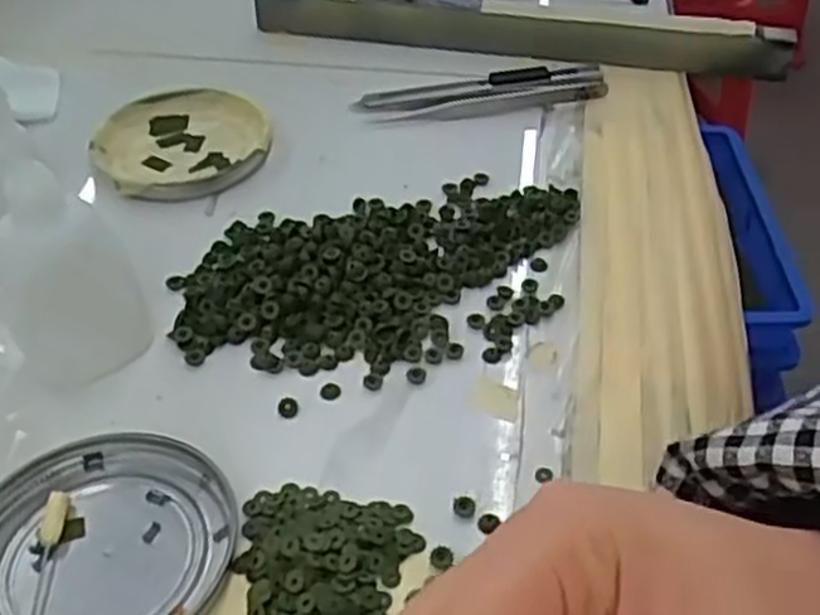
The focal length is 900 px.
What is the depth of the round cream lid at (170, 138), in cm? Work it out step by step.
Opposite edges: (91, 160), (272, 130)
Physical span: about 8.7 cm
Span in the image = sqrt((272 - 91)^2 + (160 - 130)^2) = 183 px
Distance = focal length * physical span / span in the image = 900 * 8.7 / 183 = 42.8 cm
